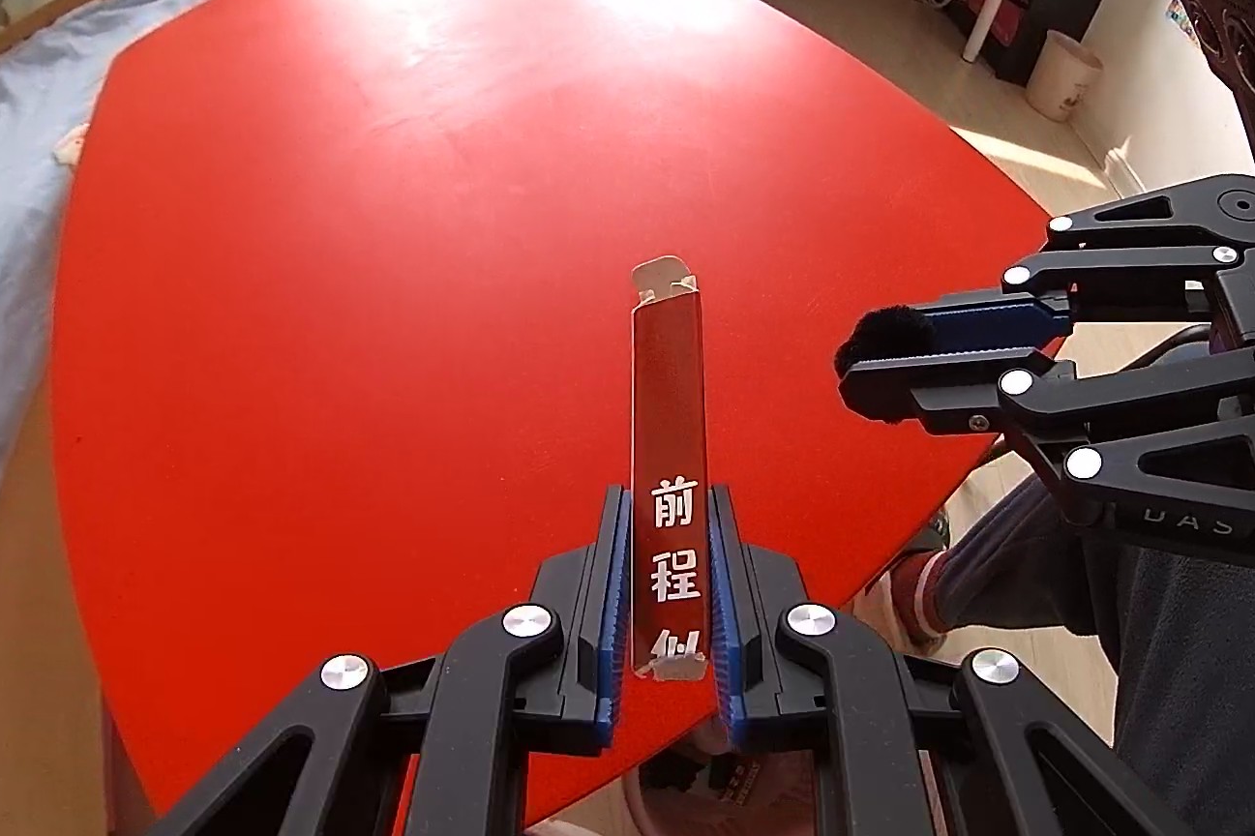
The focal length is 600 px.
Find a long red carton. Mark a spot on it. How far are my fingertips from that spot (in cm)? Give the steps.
Where the fingertips would meet: at (666, 515), depth: about 13.1 cm
Long red carton: at (668, 442), depth: about 11.9 cm
Forward = object depth - fingertip depth = 11.9 - 13.1 = -1.2 cm
Right of the fingertips: about 0.0 cm
Down from the fingertips: about -1.8 cm
Distance = sqrt(forward^2 + right^2 + down^2) = sqrt((-1.2)^2 + 0.0^2 + (-1.8)^2) = 2.2 cm
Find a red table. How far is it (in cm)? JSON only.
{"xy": [351, 210], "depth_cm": 24.4}
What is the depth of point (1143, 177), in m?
1.151
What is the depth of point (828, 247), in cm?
25.9
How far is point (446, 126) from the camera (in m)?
0.283
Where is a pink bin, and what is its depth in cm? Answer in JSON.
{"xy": [719, 820], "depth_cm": 45.5}
